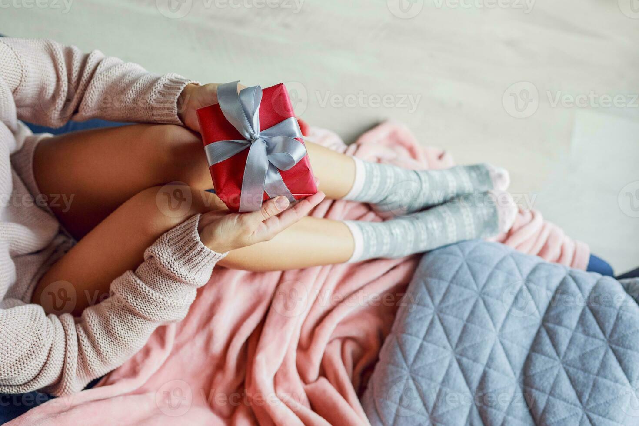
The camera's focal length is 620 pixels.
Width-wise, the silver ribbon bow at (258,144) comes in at 0.126 m.
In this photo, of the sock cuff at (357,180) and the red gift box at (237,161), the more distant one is the sock cuff.
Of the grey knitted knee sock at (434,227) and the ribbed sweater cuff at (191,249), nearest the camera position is the ribbed sweater cuff.
